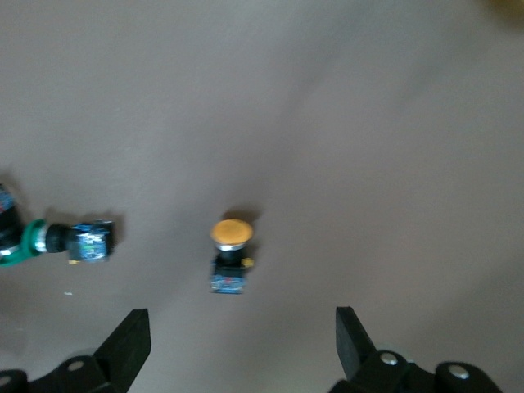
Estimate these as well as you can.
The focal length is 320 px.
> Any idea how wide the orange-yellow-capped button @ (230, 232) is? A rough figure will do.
27 mm.
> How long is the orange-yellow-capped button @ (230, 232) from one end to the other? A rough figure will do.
41 mm.
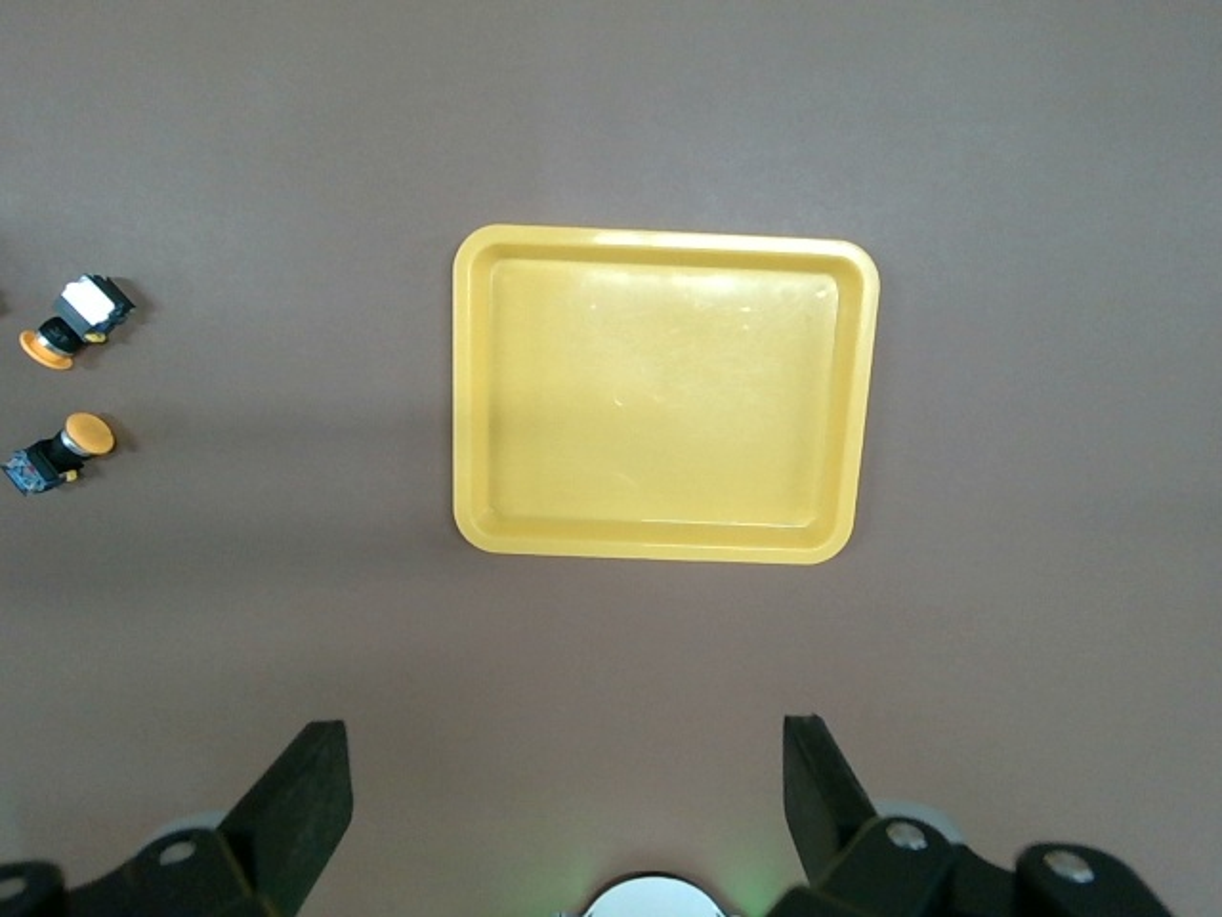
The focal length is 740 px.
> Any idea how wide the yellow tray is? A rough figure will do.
333 mm.
